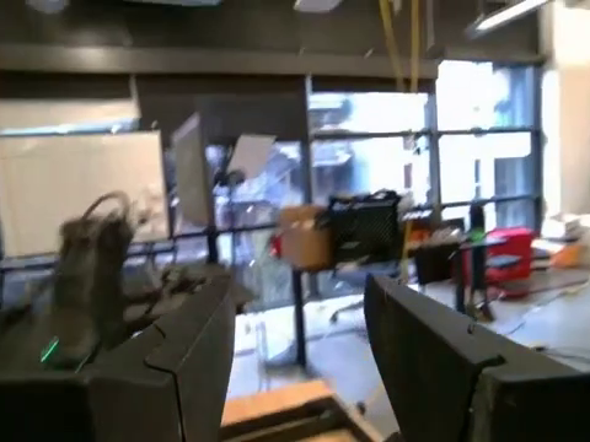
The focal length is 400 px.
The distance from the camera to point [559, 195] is 494.4 cm.
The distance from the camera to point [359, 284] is 349.0 cm.
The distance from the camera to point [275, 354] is 299.9 cm.
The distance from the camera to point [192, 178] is 117.4 cm.
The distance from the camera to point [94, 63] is 295.8 cm.
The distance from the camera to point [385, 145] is 419.9 cm.
